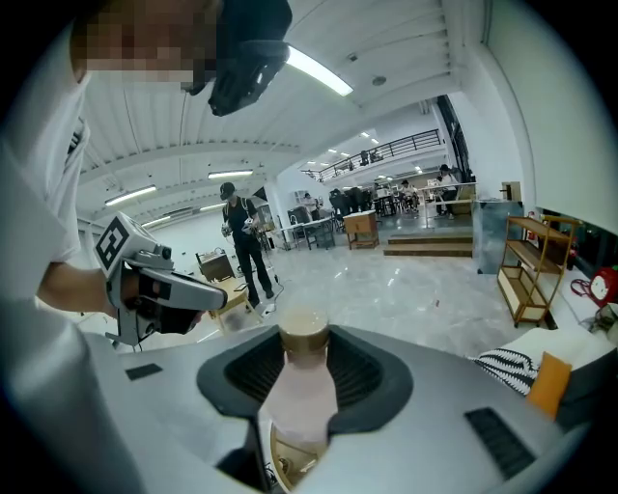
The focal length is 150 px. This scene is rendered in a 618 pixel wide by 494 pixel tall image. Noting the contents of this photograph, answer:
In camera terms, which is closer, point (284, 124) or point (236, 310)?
point (236, 310)

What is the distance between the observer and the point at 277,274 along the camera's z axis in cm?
290.6

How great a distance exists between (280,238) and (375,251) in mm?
3250

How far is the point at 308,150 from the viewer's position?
10.728ft

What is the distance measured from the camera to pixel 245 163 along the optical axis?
342.3 cm

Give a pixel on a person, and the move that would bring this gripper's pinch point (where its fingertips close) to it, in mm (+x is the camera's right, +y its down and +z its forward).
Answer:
(241, 241), offset (-836, -204, 1677)

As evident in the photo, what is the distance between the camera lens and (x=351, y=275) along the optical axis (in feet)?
6.742

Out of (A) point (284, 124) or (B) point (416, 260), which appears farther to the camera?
(A) point (284, 124)

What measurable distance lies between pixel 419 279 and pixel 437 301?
44.1 centimetres

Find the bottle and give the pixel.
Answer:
(301, 386)

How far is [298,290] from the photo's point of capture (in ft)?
6.673

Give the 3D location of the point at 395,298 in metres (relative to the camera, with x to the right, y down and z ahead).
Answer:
(0.883, 0.455, 1.303)

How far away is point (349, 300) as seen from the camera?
151.7 cm

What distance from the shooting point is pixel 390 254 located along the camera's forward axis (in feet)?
7.511

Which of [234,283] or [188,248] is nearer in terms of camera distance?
[234,283]

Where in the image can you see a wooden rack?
[527, 260]

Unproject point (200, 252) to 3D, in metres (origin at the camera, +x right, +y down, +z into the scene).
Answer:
(-4.036, -0.042, 4.795)

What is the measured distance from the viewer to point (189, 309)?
0.448 feet

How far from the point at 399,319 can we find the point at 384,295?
15.08 inches

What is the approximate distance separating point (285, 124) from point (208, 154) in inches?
67.46
